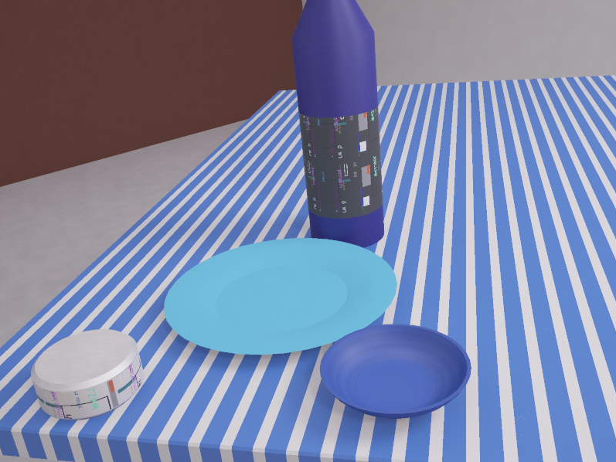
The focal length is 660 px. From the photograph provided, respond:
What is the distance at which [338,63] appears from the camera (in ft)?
2.207

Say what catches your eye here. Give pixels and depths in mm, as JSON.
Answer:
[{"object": "plate", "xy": [280, 296], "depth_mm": 667}, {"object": "can", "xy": [87, 374], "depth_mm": 520}, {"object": "bowl", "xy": [395, 370], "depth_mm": 539}]

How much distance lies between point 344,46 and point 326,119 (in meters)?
0.076

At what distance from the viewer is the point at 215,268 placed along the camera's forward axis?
721mm

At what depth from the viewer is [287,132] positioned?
123.6 centimetres

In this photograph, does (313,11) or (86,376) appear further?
(313,11)

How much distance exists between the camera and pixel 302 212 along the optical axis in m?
0.875

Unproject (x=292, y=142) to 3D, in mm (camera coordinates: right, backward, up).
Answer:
(-27, -1174, 156)

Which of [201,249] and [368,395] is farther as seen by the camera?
[201,249]

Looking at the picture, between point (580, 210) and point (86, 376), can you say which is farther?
point (580, 210)

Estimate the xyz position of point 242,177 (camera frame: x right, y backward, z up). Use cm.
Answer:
(-10.1, -102.6, 8.3)

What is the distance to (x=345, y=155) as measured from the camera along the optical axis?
712 mm

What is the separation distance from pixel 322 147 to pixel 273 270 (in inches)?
5.61

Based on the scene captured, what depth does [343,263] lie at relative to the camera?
709 mm

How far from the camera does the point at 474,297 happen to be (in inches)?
25.17

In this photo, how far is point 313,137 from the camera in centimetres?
71.6

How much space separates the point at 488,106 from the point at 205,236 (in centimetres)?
69.6

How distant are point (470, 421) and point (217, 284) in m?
0.313
